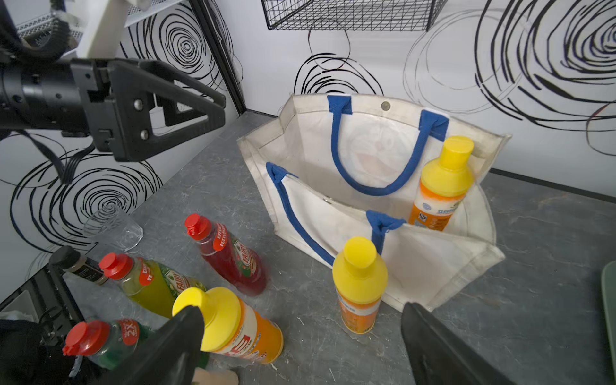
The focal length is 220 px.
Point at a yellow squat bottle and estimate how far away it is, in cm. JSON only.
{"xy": [448, 178], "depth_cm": 24.6}
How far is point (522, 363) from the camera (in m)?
0.29
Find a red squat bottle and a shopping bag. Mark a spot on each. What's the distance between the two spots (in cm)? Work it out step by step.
Red squat bottle: pixel (236, 262), depth ≈ 34.3 cm
Shopping bag: pixel (337, 159), depth ≈ 42.5 cm
Difference across the image ≈ 23.9 cm
Depth difference = 42.5 − 34.3 = 8.2 cm
Straight-line distance = √(difference across the image² + depth difference²) = √(23.9² + 8.2²) = 25.3 cm
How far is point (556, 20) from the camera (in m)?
0.32
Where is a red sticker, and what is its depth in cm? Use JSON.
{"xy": [129, 325], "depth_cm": 26.7}
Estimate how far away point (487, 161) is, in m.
0.23
